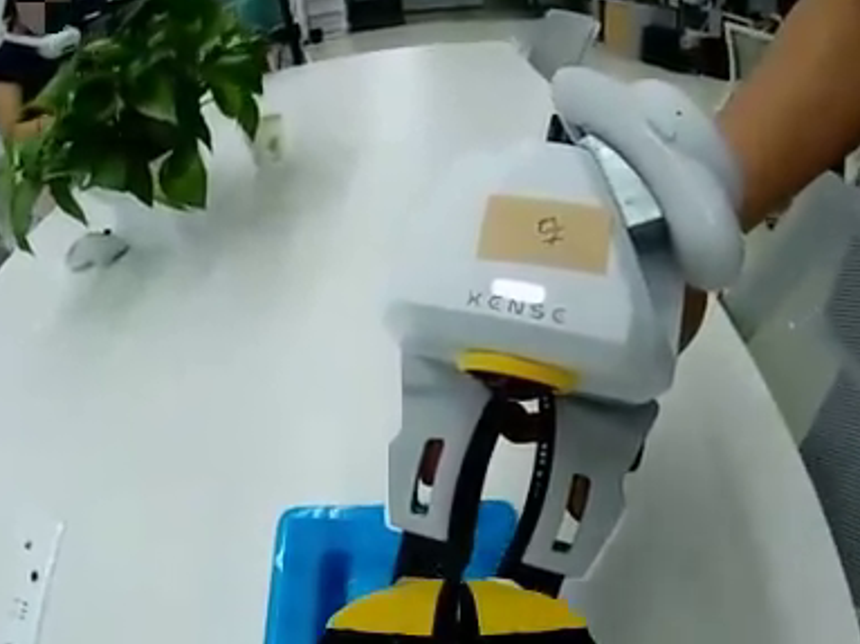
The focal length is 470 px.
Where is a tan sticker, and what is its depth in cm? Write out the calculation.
Position in the image: (524, 230)
Opposite edges: (484, 225), (609, 241)
Apparent size = sqrt((609 - 484)**2 + (241 - 225)**2) = 126 px
Real size ~ 2.4 cm
Depth = focal length * real size / apparent size = 470 * 2.4 / 126 = 9.0 cm
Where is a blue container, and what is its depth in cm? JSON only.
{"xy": [335, 555], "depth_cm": 25.4}
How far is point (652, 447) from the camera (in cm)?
29.4
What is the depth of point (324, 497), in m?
0.29
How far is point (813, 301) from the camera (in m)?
0.31
